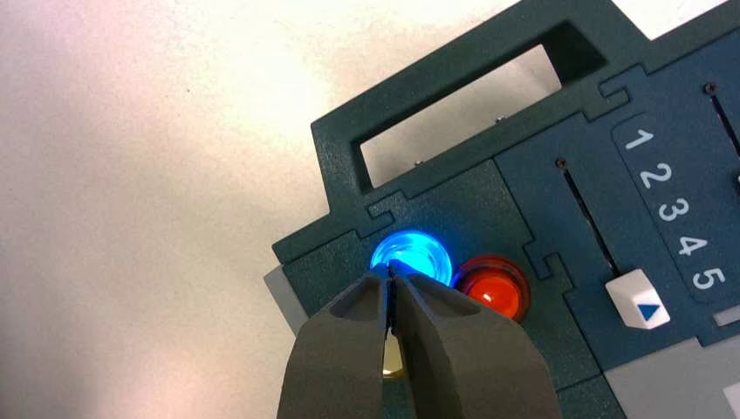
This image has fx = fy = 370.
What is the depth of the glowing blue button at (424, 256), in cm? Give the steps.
Physical size ~ 3.0 cm
Edge pixels: (377, 245), (451, 262)
Size in the image = sqrt((451 - 377)**2 + (262 - 245)**2) = 76 px
Depth = focal length * physical size / size in the image = 370 * 3.0 / 76 = 14.6 cm
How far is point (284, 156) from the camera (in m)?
0.24
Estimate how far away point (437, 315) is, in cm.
9.0
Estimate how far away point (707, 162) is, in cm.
13.6
